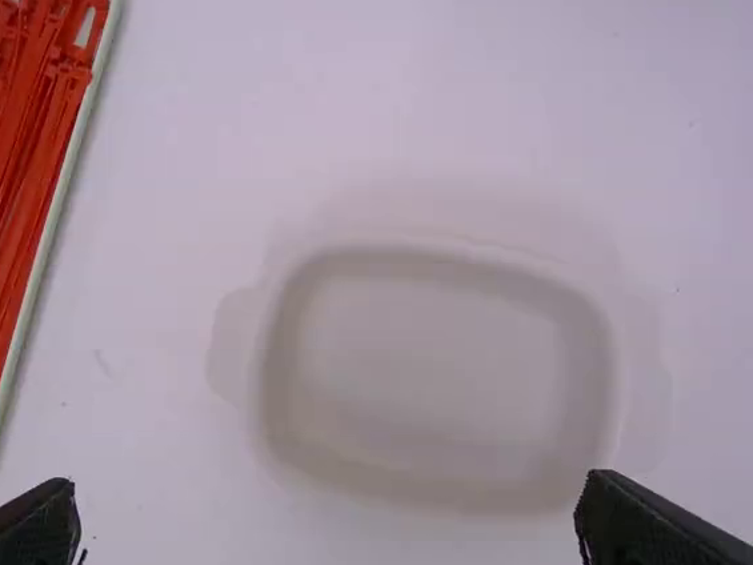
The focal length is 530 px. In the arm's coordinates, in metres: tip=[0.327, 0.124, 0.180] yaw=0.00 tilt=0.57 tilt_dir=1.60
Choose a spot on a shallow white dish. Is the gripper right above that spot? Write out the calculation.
Shallow white dish: pixel (433, 373)
Spot straight below the gripper: (340, 415)
Error right in the picture ≈ 0.055 m
Error up in the picture ≈ 0.024 m
Picture right, in the arm's axes = (cos(yaw), sin(yaw)) = (cos(0.00), sin(0.00)) = (1.000, 0.000)
Picture up, in the arm's axes = (-sin(yaw), cos(yaw)) = (0.000, 1.000)
Move = error right × picture right + error up × picture up = 0.055 × (1.000, 0.000) + 0.024 × (0.000, 1.000) = (0.055, 0.024) m
New position = tip + move = (0.327, 0.124) + (0.055, 0.024) = (0.382, 0.148) m
Distance to move = √(0.055² + 0.024²) = 0.060 m
Lined up (within 0.02 m)? 0.060 ≥ 0.02, so no
